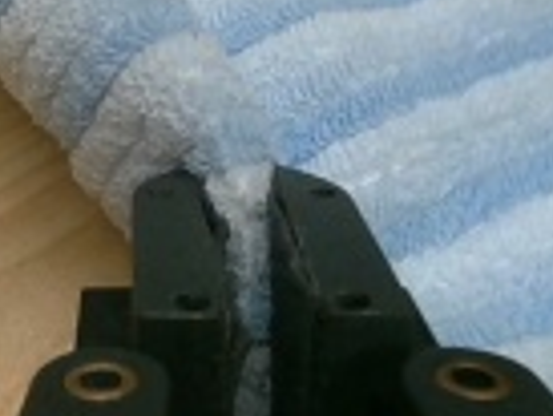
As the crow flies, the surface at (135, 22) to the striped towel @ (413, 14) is 5.6 centimeters.
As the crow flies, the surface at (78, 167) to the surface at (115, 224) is 1.4 centimeters.
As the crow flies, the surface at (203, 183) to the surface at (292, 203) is 1.1 centimeters.
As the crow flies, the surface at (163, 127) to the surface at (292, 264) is 2.3 centimeters.
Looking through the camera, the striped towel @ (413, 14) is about 14.2 centimeters away.
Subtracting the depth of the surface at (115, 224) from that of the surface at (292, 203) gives -2.9 centimeters.
